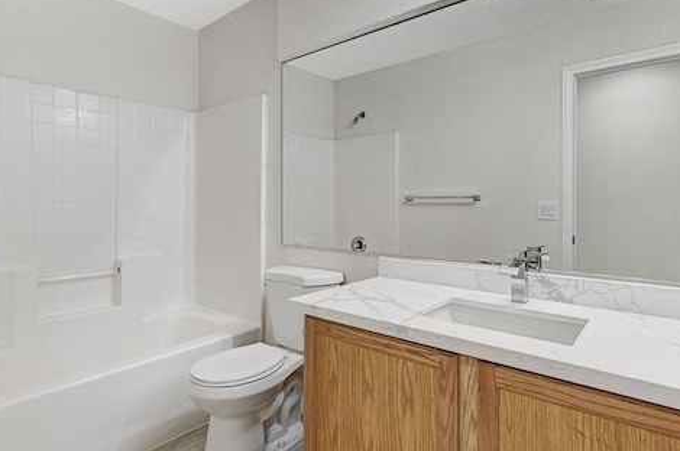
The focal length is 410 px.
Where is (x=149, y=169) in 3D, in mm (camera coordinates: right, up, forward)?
(-1284, 385, 2771)

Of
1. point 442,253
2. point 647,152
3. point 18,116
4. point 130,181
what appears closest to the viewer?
point 647,152

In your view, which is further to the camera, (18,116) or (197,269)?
(197,269)

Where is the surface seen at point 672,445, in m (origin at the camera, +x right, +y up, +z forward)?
(0.63, -0.42, 0.78)

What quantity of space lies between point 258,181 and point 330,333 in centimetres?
139

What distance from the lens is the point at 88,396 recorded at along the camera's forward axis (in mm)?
1858

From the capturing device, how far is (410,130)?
186 centimetres

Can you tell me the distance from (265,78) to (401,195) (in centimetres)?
124

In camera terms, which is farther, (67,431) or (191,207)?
(191,207)

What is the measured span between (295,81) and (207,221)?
1202 millimetres

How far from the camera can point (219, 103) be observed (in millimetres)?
2836

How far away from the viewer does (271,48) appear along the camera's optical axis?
2.46 metres

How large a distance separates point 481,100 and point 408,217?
1.96 ft

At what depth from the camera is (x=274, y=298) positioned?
2274mm

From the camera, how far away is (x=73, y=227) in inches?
96.3

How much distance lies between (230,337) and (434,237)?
1371 millimetres

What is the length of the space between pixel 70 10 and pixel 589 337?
299 cm

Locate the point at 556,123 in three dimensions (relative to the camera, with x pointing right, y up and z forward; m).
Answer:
(0.79, 0.37, 1.43)

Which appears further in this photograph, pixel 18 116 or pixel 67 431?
pixel 18 116

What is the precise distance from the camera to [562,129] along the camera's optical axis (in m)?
1.42

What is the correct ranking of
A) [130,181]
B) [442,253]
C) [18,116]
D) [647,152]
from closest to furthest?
[647,152], [442,253], [18,116], [130,181]

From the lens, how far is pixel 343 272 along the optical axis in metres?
2.15

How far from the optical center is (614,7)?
1296 mm
